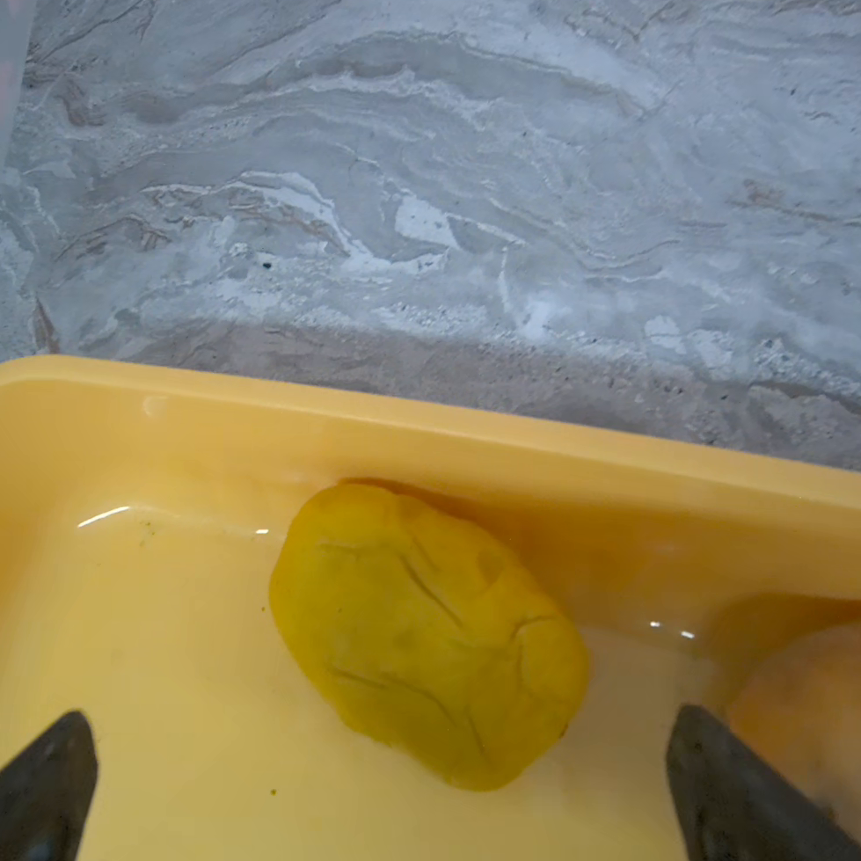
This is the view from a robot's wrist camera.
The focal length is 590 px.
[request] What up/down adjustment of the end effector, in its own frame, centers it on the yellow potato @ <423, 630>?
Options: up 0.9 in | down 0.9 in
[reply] down 0.9 in
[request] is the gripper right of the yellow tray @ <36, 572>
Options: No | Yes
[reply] Yes
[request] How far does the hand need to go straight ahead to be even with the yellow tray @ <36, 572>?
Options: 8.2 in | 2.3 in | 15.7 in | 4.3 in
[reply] 4.3 in
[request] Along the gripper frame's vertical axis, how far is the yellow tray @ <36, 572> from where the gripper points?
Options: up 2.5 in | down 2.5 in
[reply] down 2.5 in
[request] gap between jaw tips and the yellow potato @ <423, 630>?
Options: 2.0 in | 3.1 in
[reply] 2.0 in
